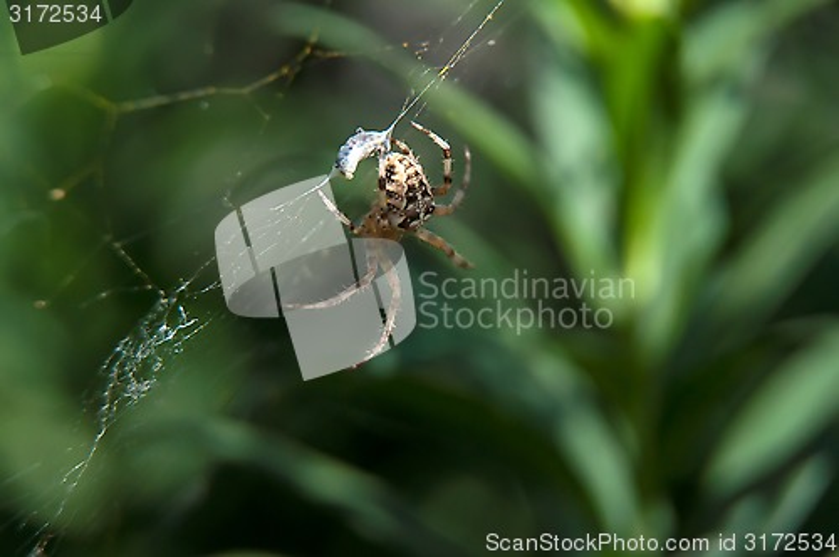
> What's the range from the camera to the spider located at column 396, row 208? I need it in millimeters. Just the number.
229
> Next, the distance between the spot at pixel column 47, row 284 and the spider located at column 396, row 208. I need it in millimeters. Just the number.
55
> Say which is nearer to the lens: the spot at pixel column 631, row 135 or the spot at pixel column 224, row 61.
spot at pixel column 631, row 135
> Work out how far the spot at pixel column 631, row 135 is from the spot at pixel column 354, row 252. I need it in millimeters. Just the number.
37
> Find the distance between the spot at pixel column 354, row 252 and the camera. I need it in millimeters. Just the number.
234
